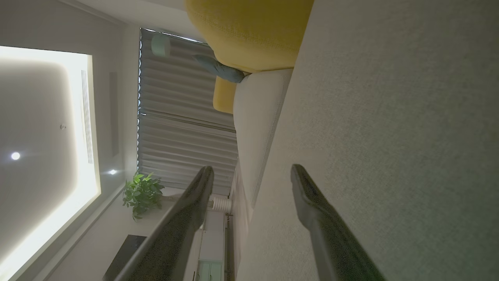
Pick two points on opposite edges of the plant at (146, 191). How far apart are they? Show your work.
True size ≈ 73.3 cm
Edges: (123, 203), (160, 184)
Size in the image = √((160 - 123)² + (203 - 184)²) = 42 px
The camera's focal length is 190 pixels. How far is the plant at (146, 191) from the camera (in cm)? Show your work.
Distance from the camera = focal length × true size / size in the image = 190 × 73.3 / 42 = 331.6 cm
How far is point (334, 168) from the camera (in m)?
0.204
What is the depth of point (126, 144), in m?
3.947
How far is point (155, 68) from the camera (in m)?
3.468
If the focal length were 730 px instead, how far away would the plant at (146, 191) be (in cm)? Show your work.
Distance from the camera = focal length × true size / size in the image = 730 × 73.3 / 42 = 1274.0 cm
